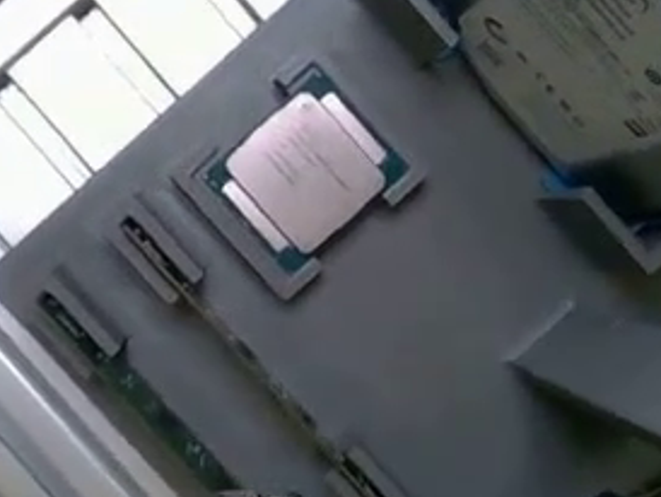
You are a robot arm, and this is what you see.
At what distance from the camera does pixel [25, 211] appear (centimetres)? 32.4 centimetres or so.
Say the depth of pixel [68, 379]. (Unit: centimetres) The depth is 32.8 centimetres.
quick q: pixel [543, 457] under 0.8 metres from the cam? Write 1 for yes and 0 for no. 1
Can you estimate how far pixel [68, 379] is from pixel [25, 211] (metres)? Looks like 0.062 metres.
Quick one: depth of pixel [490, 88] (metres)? 0.326 metres from the camera.
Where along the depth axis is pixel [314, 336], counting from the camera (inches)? Estimated at 13.0 inches.
